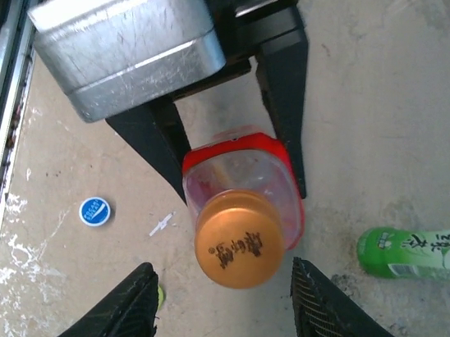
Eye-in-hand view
As the image shows it, is the small white scrap at x=161, y=224 left or right of the orange cap at x=238, y=248?
=> left
Hey, if I nudge the gripper 4 inches forward, are the fingertips going to end up past the small white scrap at x=161, y=224? Reply YES or NO.
=> NO
The orange cap at x=238, y=248 is fixed. To meet it, should the small white scrap at x=161, y=224 go farther from the camera or closer to the camera? Reply with one of those two words.
=> closer
